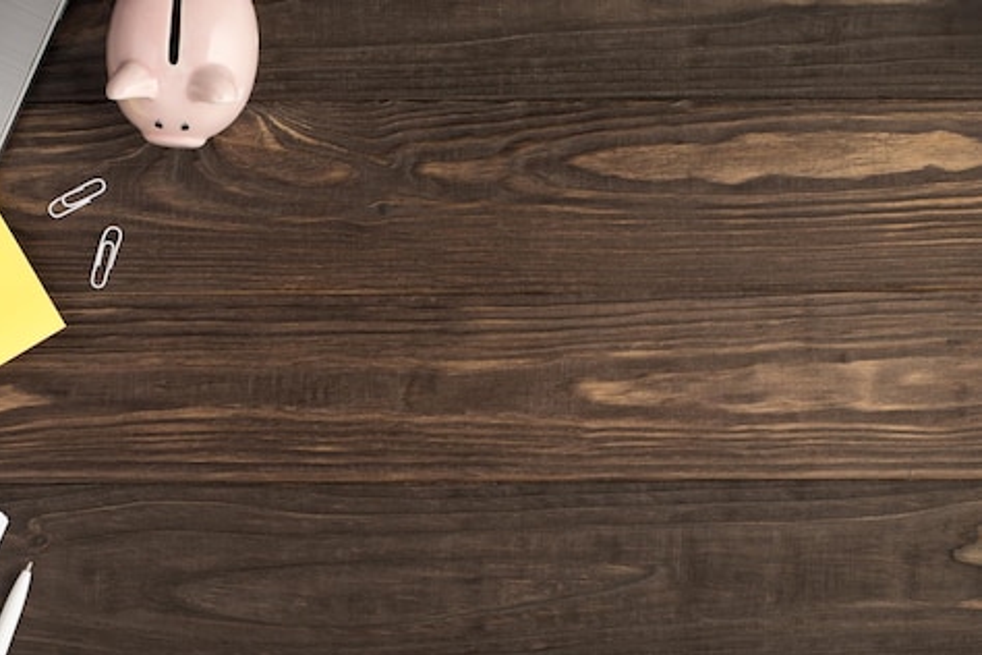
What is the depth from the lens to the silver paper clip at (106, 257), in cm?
76.0
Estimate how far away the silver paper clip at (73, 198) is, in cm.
75.9
